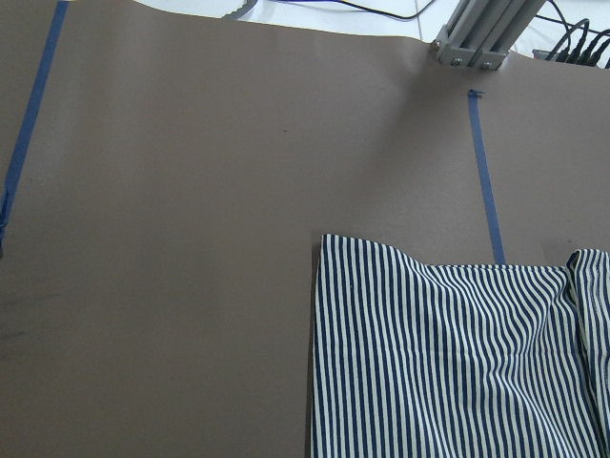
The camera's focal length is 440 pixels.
Along the viewing direction, how far away is pixel (95,171)?
That's 35.4 cm.

Can you tell me which is farther away, pixel (501,59) or pixel (393,231)?
Pixel (501,59) is farther.

If you measured from the camera, how much farther would pixel (493,162) be than pixel (193,288)?
My estimate is 8.8 cm.

What depth does the camera see pixel (323,198) at?
37.7 cm.

